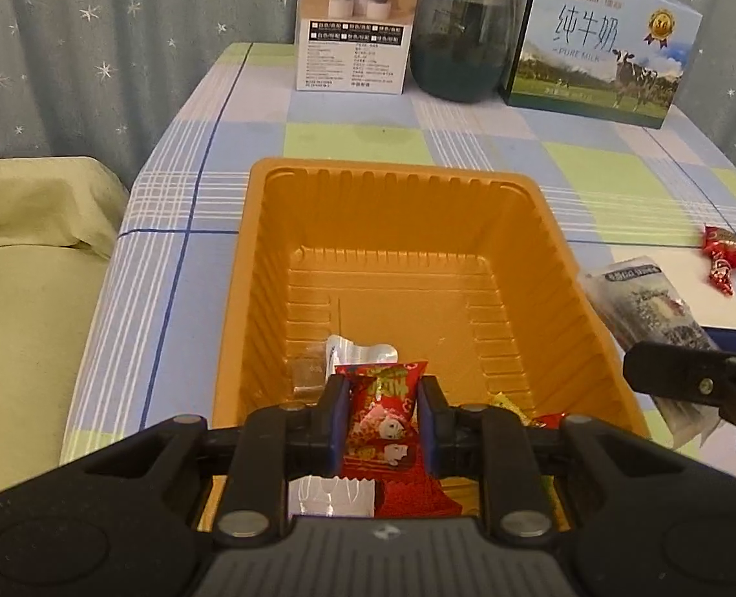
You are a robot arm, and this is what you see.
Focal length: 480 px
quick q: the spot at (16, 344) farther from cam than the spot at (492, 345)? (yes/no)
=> yes
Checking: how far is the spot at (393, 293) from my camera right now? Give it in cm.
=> 34.6cm
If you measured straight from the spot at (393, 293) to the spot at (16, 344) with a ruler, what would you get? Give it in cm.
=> 65.6cm
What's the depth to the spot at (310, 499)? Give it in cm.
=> 22.5cm
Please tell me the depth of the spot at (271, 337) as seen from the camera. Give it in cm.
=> 27.6cm
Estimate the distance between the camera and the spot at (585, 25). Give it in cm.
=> 49.3cm
